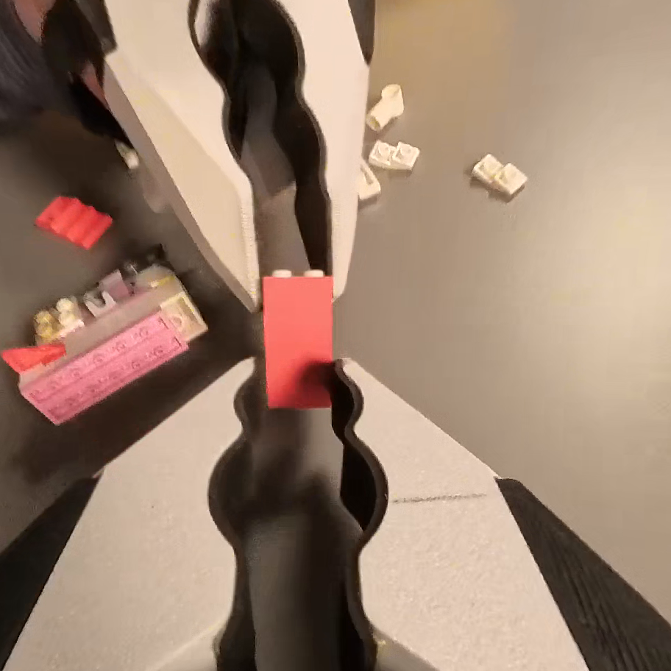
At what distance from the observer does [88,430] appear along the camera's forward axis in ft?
0.610

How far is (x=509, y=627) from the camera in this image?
2.70 inches

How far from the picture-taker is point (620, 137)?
21.2 centimetres

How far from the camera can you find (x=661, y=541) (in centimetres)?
13.8

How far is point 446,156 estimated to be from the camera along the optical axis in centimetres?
22.3

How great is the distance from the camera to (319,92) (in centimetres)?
16.0

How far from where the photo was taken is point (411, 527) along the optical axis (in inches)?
3.30

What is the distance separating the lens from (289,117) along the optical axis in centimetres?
16.1

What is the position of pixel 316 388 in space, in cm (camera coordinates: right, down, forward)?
(-0.5, 1.4, 14.4)

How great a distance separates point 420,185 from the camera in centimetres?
21.8
